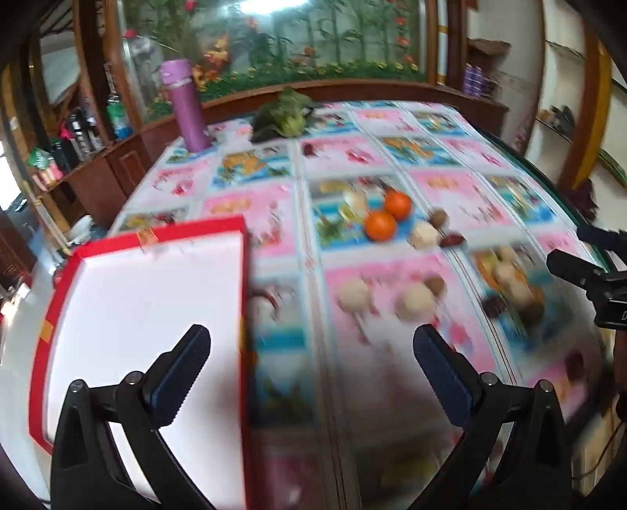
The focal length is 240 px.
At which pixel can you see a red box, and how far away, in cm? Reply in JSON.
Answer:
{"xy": [243, 313], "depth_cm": 16.9}

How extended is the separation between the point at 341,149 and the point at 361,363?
344mm

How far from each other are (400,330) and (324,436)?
0.10 m

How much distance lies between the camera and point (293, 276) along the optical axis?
0.21m

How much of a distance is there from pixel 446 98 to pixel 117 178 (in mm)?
2052

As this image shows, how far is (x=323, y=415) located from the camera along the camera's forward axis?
0.13 meters

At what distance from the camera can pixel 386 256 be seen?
8.66 inches

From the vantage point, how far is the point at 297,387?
148 mm

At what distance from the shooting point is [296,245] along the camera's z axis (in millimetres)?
237

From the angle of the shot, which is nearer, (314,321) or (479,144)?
(314,321)

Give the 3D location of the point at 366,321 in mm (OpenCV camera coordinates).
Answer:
(43, 49, 178)

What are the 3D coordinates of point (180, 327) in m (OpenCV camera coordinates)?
(-0.108, 0.057, 0.173)

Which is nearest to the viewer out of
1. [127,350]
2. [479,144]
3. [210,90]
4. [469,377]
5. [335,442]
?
[469,377]

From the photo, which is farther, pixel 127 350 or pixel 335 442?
pixel 127 350

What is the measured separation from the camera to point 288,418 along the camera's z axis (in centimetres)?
13.3

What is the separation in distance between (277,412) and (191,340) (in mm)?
89

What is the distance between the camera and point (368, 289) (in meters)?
0.20

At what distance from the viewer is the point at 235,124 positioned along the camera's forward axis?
54.1cm
